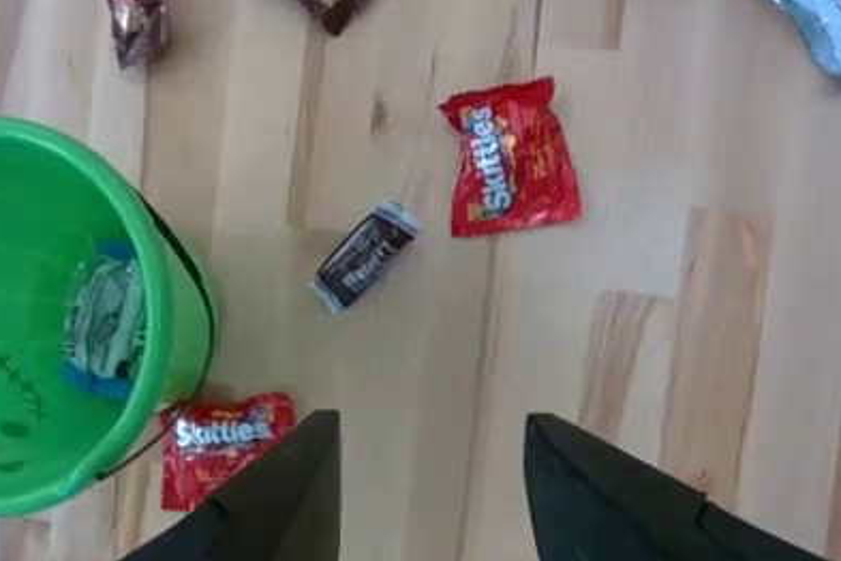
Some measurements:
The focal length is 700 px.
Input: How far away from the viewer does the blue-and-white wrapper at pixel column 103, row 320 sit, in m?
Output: 0.395 m, roughly.
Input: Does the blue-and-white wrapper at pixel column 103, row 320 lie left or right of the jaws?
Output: My answer: left.
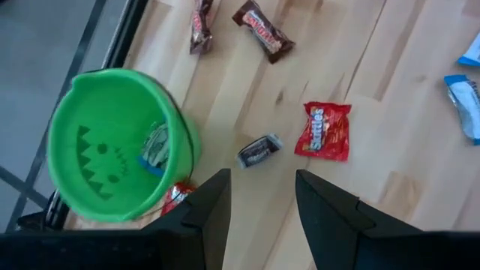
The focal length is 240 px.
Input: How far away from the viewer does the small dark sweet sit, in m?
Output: 0.341 m, roughly.
